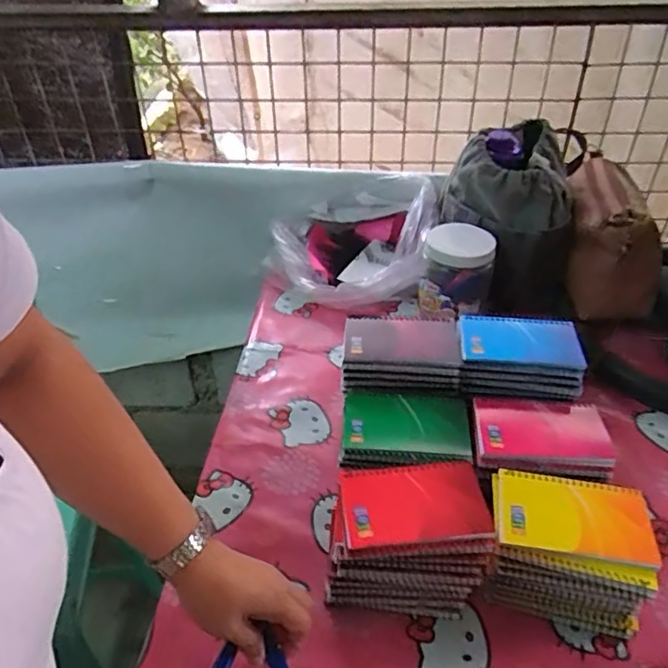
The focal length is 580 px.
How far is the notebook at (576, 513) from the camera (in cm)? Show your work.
Opposite edges: (493, 505), (653, 531)
Physical size ≈ 15.0 cm
Size in the image = sqrt((653 - 493)^2 + (531 - 505)^2) = 162 px
Depth = focal length * physical size / size in the image = 580 * 15.0 / 162 = 53.7 cm
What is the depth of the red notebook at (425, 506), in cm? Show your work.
Opposite edges: (342, 511), (485, 501)
Physical size ≈ 13.6 cm
Size in the image = sqrt((485 - 342)^2 + (511 - 501)^2) = 143 px
Depth = focal length * physical size / size in the image = 580 * 13.6 / 143 = 55.2 cm
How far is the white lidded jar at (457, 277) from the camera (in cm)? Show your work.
Opposite edges: (455, 222), (455, 319)
Physical size ≈ 14.3 cm
Size in the image = 319 - 222 = 97 px
Depth = focal length * physical size / size in the image = 580 * 14.3 / 97 = 85.5 cm
